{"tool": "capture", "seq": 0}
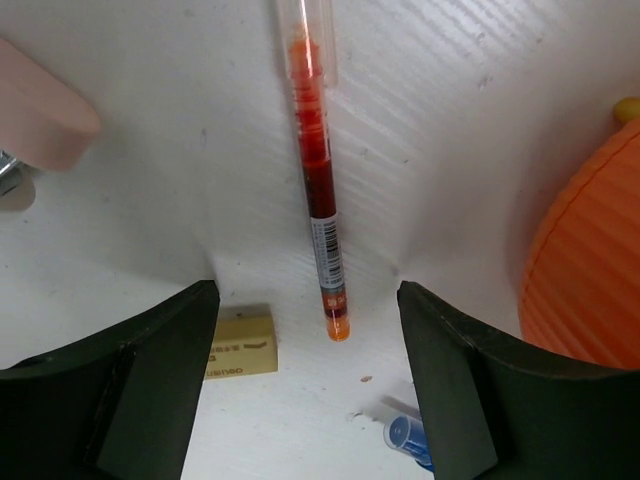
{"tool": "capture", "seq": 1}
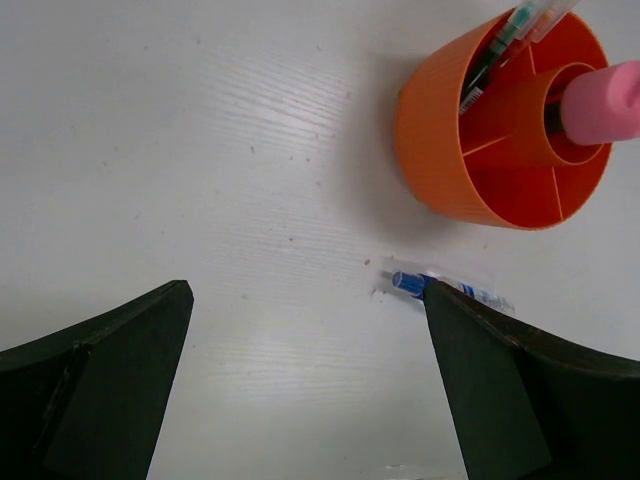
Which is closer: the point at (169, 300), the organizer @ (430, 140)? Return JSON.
{"result": "point at (169, 300)"}
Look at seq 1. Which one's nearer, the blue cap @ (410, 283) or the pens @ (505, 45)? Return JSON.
{"result": "pens"}
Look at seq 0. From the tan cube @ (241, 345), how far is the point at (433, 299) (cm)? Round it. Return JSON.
{"result_cm": 8}
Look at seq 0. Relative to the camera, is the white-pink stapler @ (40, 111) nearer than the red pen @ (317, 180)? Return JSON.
{"result": true}
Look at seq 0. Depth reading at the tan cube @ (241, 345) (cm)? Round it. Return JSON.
{"result_cm": 15}
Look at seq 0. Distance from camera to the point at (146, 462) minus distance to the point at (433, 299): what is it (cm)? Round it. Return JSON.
{"result_cm": -3}
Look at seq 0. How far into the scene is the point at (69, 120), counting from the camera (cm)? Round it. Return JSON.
{"result_cm": 10}
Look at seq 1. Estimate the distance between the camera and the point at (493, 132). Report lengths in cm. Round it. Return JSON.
{"result_cm": 26}
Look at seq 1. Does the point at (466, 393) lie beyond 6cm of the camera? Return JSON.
{"result": true}
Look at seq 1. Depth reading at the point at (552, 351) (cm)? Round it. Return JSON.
{"result_cm": 8}
